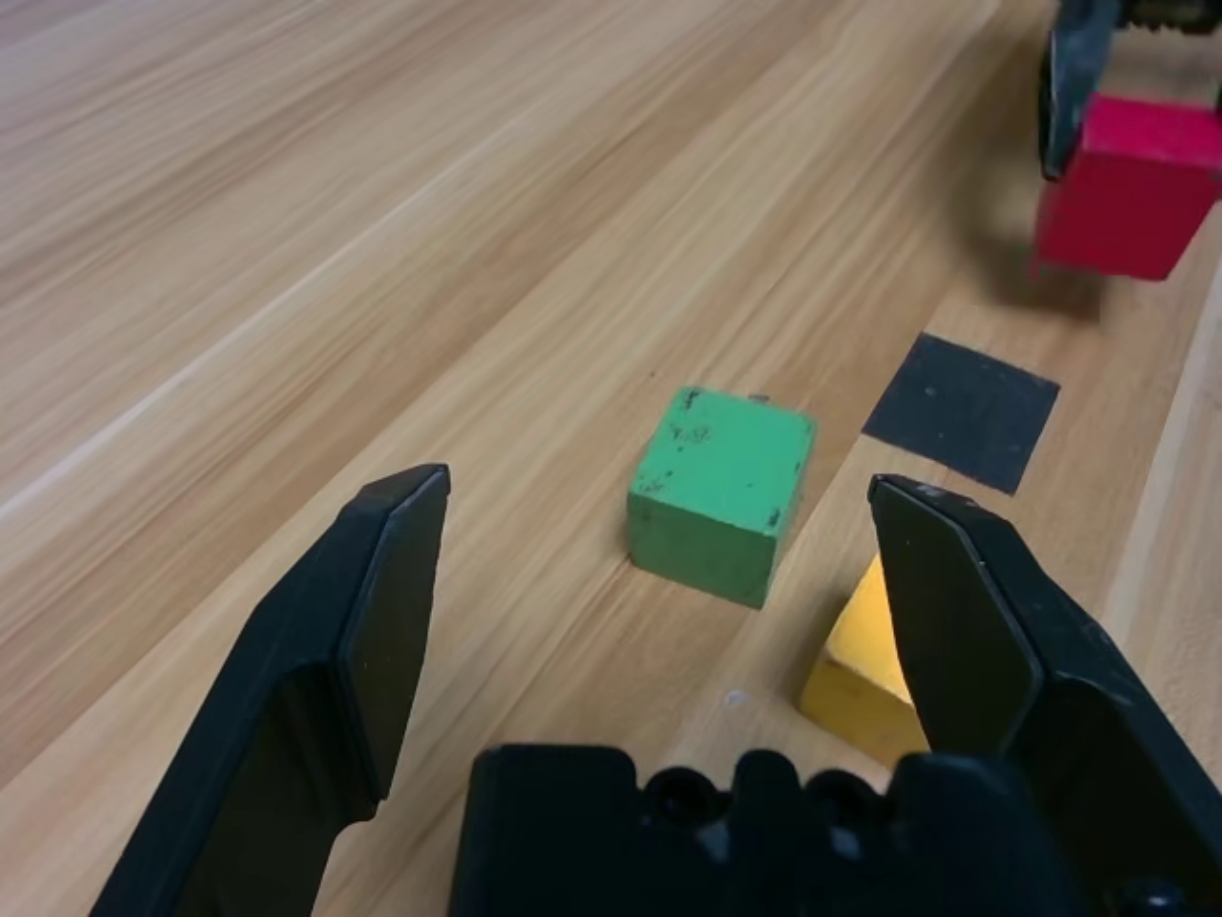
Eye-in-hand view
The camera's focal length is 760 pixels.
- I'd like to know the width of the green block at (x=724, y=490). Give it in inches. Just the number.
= 1.6
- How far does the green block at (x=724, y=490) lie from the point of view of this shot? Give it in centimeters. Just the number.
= 19.1
